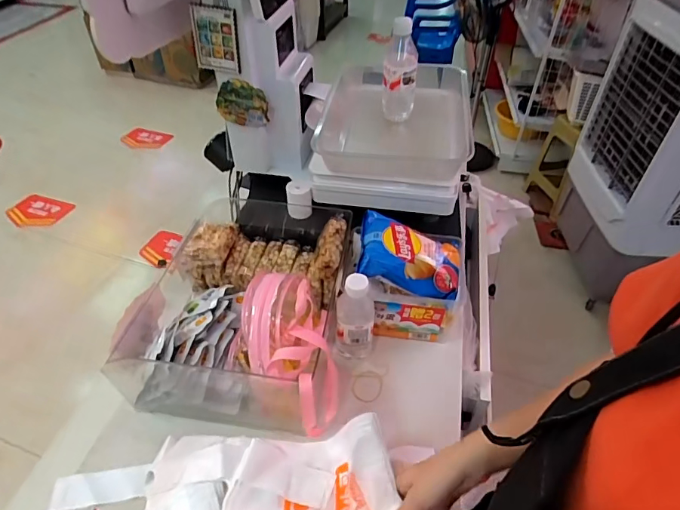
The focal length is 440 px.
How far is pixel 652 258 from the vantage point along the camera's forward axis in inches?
54.05

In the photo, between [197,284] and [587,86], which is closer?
[197,284]

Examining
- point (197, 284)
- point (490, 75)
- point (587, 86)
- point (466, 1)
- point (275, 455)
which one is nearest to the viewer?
point (275, 455)

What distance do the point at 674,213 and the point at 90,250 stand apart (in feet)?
6.99

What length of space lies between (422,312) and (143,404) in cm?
41.4

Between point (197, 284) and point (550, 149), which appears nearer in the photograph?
point (197, 284)

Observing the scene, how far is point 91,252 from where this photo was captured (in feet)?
6.20

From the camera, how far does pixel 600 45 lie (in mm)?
1716

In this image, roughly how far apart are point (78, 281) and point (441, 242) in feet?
5.64

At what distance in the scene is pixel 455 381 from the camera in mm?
675

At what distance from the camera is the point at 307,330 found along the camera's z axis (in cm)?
53.8

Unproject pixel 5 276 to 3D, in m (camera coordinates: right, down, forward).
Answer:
(-1.360, 0.088, 1.865)

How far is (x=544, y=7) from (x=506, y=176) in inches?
29.34

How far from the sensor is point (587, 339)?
1.51m

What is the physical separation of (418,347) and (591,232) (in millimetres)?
1240

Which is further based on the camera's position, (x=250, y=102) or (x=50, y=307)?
(x=50, y=307)

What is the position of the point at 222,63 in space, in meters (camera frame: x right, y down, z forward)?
(-0.188, -0.309, 0.719)

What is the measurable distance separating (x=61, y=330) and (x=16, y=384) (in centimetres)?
45.7

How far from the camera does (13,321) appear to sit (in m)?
1.79

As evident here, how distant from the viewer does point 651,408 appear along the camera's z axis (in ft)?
0.69

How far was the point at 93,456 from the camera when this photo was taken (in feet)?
2.04

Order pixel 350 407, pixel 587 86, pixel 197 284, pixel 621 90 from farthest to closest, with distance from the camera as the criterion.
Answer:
pixel 587 86, pixel 621 90, pixel 197 284, pixel 350 407

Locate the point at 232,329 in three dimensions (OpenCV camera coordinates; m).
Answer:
(-0.162, 0.113, 0.673)
